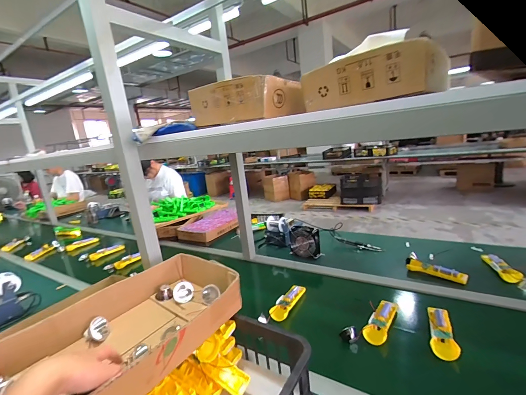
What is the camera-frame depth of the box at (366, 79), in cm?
47.1
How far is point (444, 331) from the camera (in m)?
0.635
